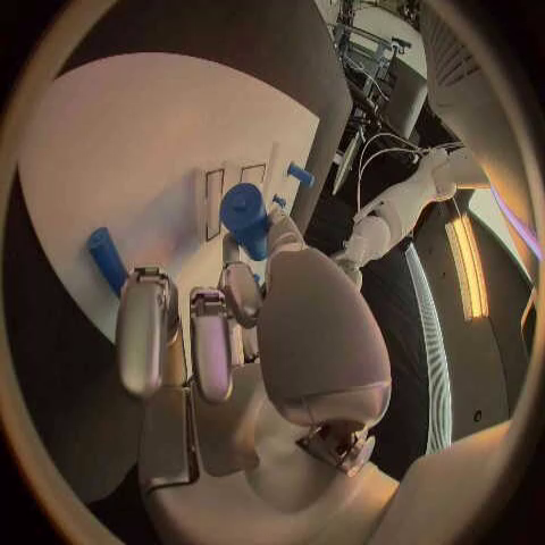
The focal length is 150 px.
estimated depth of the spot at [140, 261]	3.5 in
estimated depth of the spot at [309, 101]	7.1 in
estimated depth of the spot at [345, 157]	53.2 in
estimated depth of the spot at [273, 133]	6.1 in
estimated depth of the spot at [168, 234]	4.2 in
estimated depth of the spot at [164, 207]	3.6 in
